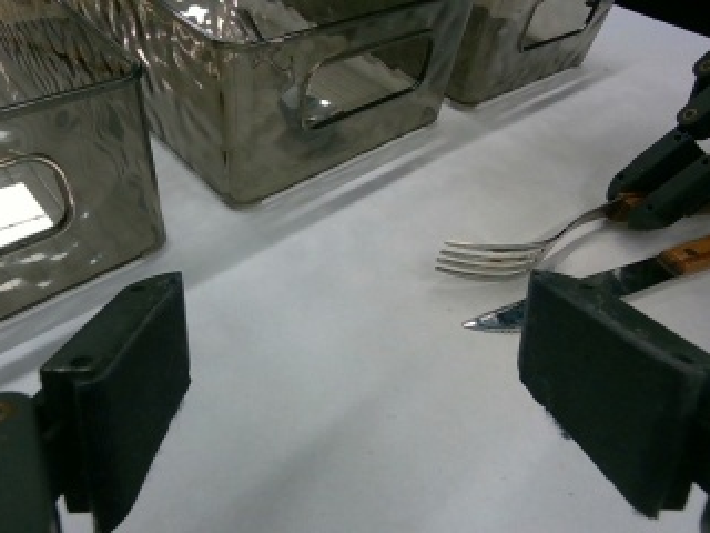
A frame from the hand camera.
please estimate depth for the spot at pixel column 644, row 178 Answer: 23.9 cm
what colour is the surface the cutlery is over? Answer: white
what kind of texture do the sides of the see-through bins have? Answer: wavy, rippled texture
Depth of the knife at column 626, row 276 from the viewer? Answer: 22.5 cm
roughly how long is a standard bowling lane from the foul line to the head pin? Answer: it's about 60 feet, or a bit over 18 metres.
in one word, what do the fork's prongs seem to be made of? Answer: metal
